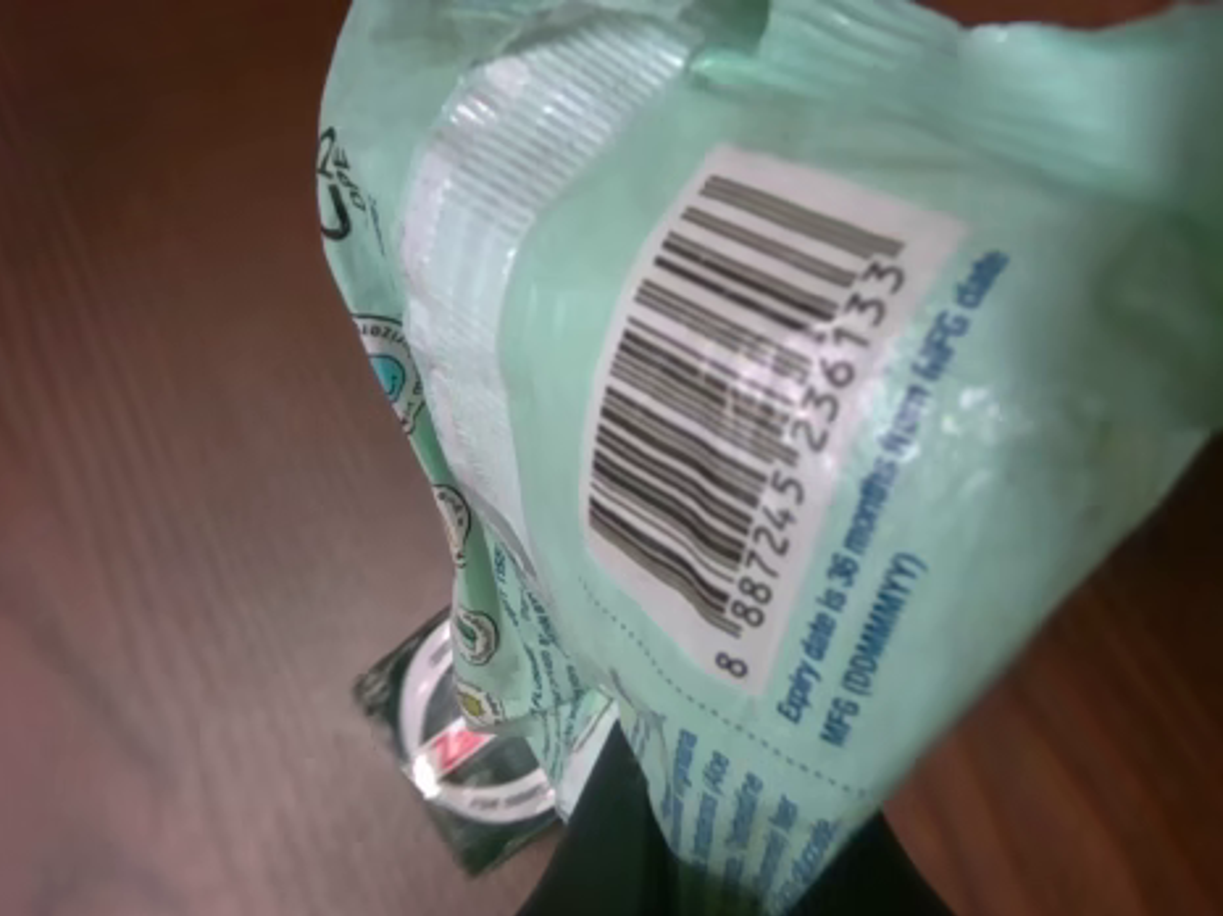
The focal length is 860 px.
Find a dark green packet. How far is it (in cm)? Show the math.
Location: (474, 772)
Endpoints: (395, 648), (521, 845)
Apparent size = sqrt((521 - 395)^2 + (845 - 648)^2) = 234 px
Actual size: about 6.3 cm
Depth = focal length * actual size / apparent size = 860 * 6.3 / 234 = 23.2 cm
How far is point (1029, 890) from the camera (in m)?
0.220
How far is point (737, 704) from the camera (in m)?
0.062
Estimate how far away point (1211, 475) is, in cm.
22.6
